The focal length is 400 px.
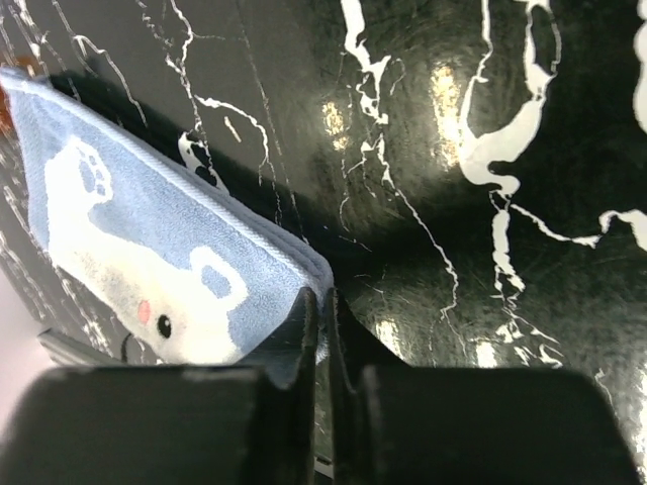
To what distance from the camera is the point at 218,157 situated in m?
0.17

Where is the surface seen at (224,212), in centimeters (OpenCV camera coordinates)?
(-4.1, -1.4, 15.8)

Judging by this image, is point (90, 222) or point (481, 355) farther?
point (90, 222)

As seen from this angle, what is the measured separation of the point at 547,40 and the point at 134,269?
220mm

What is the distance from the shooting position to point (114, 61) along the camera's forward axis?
18.2 cm

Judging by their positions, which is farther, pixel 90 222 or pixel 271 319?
pixel 90 222

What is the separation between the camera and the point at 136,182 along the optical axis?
0.19m

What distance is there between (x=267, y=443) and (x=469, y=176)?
0.09m

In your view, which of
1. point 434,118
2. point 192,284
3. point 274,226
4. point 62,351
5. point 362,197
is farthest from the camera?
point 62,351

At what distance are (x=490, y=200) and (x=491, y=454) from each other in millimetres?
93

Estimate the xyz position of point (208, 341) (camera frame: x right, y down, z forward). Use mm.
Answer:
(-62, 49, 205)

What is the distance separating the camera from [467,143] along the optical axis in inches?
4.23

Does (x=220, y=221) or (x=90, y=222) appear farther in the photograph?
(x=90, y=222)

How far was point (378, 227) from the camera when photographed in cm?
13.8

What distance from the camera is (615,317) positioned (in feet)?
0.35

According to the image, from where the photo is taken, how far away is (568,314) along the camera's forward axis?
4.45 inches

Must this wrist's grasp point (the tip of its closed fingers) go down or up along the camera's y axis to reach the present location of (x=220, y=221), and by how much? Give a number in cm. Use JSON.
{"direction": "up", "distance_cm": 3.0}

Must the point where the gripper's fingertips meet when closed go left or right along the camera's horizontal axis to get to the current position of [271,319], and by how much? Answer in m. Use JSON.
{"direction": "left", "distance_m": 0.022}

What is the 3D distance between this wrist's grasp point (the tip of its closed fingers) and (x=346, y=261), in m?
0.02

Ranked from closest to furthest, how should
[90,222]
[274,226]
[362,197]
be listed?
[362,197] → [274,226] → [90,222]

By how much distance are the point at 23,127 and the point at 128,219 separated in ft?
0.31

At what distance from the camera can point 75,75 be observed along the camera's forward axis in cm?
20.6

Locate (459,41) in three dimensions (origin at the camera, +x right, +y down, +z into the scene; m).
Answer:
(0.033, -0.051, 0.097)

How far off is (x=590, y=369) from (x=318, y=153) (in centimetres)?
10.9

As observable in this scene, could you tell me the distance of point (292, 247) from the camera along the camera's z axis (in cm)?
15.4

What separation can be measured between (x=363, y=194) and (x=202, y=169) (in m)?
0.08

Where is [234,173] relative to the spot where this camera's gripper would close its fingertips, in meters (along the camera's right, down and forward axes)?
(-0.038, -0.051, 0.020)
